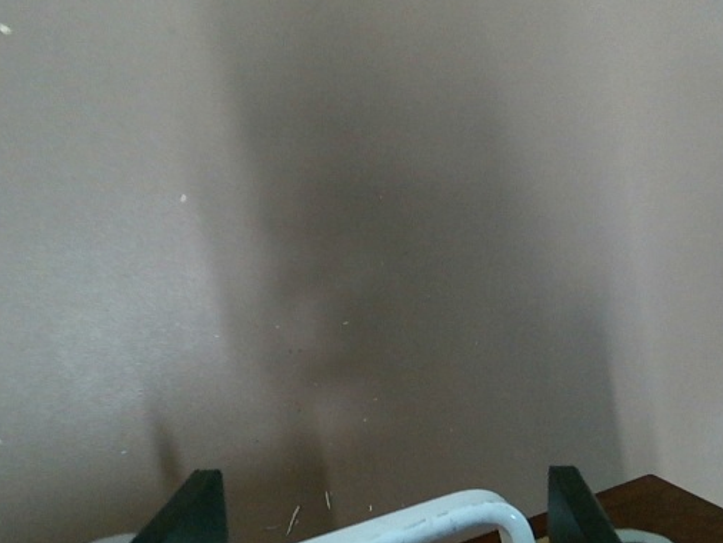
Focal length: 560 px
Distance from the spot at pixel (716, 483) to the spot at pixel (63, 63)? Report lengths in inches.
around 18.5 in
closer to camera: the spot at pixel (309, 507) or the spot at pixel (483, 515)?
the spot at pixel (483, 515)
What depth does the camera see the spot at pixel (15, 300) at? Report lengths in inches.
around 11.0 in
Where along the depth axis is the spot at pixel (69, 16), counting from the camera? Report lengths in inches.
around 11.1 in
